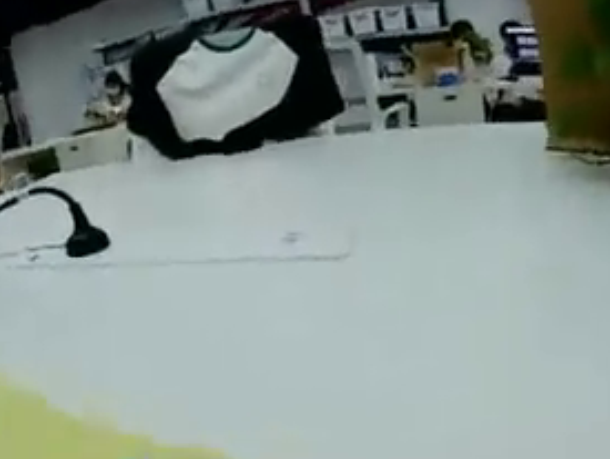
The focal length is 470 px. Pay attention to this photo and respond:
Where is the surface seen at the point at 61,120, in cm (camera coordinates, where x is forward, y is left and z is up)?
(543.9, 312.3, 149.6)

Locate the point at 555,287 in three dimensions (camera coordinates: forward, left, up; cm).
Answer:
(21.2, -12.9, -2.6)

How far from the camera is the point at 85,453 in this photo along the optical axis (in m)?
0.126

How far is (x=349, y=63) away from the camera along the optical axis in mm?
2009

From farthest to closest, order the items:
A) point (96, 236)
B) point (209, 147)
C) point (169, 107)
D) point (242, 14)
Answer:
point (242, 14)
point (169, 107)
point (209, 147)
point (96, 236)

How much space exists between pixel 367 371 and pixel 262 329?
2.31 inches

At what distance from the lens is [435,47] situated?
263.4 cm

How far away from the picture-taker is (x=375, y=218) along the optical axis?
34.7cm

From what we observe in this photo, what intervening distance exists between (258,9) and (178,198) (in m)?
4.882

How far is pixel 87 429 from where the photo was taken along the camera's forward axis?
141 millimetres

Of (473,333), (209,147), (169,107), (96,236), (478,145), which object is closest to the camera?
(473,333)

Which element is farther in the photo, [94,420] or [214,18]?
[214,18]

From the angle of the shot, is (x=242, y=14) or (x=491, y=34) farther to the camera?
(x=242, y=14)

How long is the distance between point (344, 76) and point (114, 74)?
3185 mm

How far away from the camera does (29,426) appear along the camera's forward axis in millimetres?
138

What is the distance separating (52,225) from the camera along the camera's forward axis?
471 mm

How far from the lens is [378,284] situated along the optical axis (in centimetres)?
24.1

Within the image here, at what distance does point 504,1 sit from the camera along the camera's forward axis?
160.28 inches

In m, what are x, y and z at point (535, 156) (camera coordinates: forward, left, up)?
(0.504, -0.278, 0.087)

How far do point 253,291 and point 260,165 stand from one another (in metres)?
0.415

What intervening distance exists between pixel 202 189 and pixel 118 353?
0.349m

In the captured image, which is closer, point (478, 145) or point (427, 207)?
point (427, 207)

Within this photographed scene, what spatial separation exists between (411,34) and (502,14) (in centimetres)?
102.6
